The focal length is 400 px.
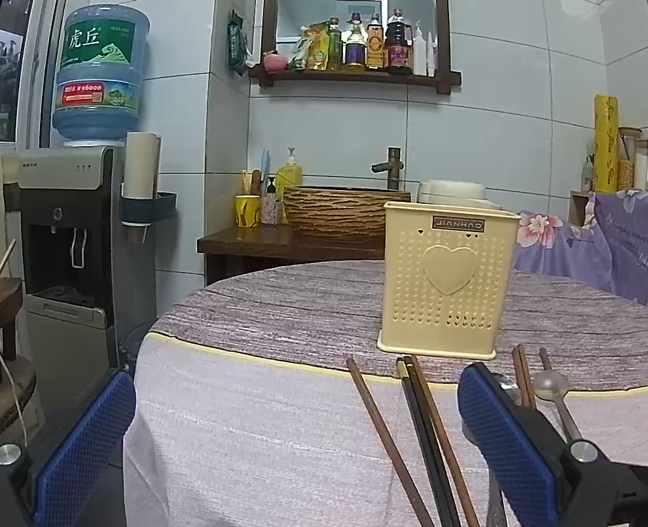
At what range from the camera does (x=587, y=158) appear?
132.4cm

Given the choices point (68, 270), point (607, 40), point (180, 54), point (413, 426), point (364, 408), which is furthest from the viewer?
point (607, 40)

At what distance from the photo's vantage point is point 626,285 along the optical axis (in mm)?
934

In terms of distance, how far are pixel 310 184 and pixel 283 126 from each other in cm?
24.1

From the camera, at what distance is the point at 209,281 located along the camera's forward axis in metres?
1.164

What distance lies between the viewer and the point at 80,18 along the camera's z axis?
779mm

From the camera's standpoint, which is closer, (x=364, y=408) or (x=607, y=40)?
(x=364, y=408)

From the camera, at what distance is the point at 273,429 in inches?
10.98

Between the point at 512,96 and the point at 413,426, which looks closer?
the point at 413,426

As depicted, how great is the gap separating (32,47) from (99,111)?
39.0cm

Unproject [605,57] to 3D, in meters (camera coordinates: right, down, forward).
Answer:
(1.209, -0.848, 1.220)

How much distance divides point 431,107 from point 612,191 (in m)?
0.744

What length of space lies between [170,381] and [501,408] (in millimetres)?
312

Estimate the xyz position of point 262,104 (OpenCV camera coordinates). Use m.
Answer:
(-0.229, -0.601, 1.427)

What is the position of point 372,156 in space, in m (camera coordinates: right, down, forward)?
(0.181, -0.387, 1.429)

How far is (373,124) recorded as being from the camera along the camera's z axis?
1.404 metres

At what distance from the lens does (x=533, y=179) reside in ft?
4.526

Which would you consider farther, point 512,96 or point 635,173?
point 512,96

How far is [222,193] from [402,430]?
1.088m

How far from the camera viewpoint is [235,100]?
126.6 cm

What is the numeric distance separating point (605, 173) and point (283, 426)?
140.0cm

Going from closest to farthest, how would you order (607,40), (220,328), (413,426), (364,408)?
(413,426) → (364,408) → (220,328) → (607,40)

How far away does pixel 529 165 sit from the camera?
137.1cm
